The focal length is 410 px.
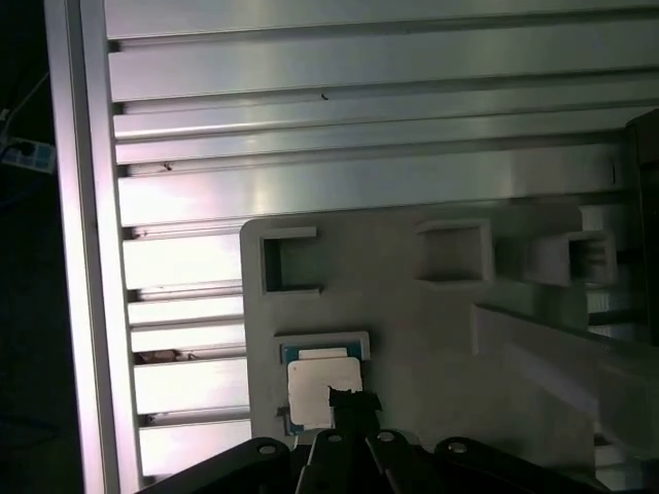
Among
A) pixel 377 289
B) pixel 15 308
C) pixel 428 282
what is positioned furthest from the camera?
pixel 15 308

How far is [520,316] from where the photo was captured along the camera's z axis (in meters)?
0.209

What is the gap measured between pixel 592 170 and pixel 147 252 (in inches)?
11.46

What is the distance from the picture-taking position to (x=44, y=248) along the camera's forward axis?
3.356 feet

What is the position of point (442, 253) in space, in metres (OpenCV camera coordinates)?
(0.071, 0.000, 0.254)

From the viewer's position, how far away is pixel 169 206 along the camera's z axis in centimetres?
25.6

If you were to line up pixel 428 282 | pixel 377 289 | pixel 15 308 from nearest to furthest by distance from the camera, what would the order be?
pixel 428 282
pixel 377 289
pixel 15 308

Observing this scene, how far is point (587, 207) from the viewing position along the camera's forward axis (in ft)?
0.865

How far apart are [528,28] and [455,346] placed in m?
0.210

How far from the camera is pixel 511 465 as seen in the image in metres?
0.105

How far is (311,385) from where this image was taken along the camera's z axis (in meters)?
0.237

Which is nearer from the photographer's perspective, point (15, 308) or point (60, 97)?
point (60, 97)

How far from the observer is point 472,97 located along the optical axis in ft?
0.854

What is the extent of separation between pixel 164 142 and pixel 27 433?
116.1 cm

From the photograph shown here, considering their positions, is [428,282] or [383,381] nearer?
[428,282]

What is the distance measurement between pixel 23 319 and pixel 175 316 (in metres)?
1.033

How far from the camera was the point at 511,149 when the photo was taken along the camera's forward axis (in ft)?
0.858

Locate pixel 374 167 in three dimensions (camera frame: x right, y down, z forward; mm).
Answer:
(29, -54, 258)

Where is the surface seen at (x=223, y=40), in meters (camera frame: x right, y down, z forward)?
(-0.066, -0.135, 0.257)

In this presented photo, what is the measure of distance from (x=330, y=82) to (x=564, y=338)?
0.196 meters

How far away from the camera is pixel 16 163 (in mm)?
1012

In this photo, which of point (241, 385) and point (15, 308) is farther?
point (15, 308)

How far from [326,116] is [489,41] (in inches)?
4.56
